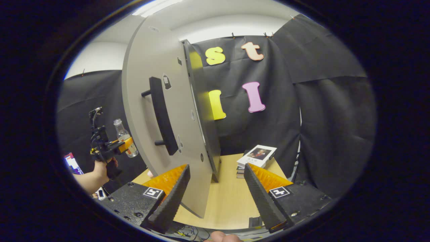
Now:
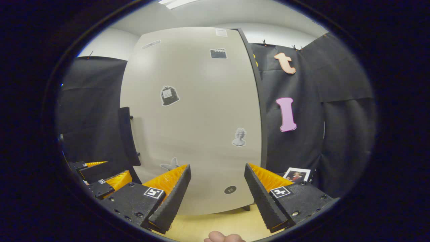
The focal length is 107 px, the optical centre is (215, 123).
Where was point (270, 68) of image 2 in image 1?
[237, 57]
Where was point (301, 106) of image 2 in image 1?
[270, 88]
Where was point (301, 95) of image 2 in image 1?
[270, 78]
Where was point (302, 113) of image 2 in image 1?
[272, 95]
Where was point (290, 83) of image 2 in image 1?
[257, 68]
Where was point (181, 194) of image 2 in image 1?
on the gripper
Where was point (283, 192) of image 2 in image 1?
on the gripper
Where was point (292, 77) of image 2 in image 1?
[260, 63]
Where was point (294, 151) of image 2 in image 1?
[266, 130]
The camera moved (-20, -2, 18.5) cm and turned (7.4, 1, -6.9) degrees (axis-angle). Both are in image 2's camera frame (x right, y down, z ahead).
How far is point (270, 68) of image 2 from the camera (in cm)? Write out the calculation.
In image 1: (237, 57)
Lens distortion: too large to triangulate
Estimated depth: about 71.0 cm
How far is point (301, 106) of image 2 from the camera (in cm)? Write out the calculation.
In image 1: (270, 88)
Lens distortion: too large to triangulate
Estimated depth: about 63.6 cm
